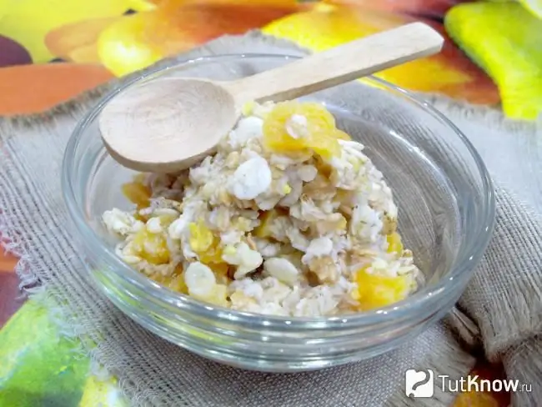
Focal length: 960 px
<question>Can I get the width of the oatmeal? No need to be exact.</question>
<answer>9cm</answer>
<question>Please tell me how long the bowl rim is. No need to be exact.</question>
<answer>12cm</answer>
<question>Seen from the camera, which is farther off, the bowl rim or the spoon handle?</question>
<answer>the spoon handle</answer>
